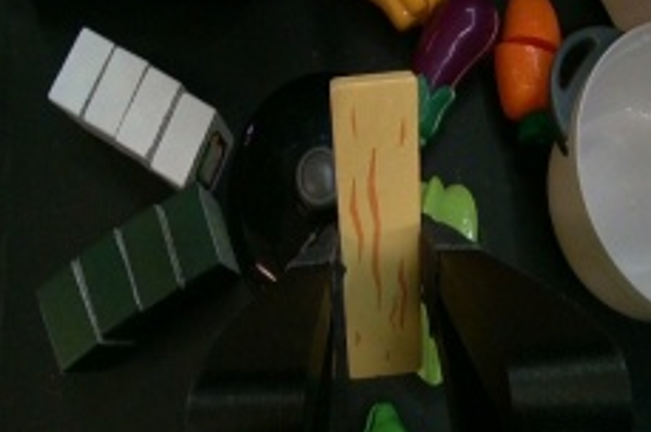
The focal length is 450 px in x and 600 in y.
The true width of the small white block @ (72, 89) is 0.9 in.
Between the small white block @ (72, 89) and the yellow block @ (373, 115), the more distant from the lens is the small white block.
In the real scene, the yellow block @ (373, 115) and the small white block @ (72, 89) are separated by 8.1 in, point to point.
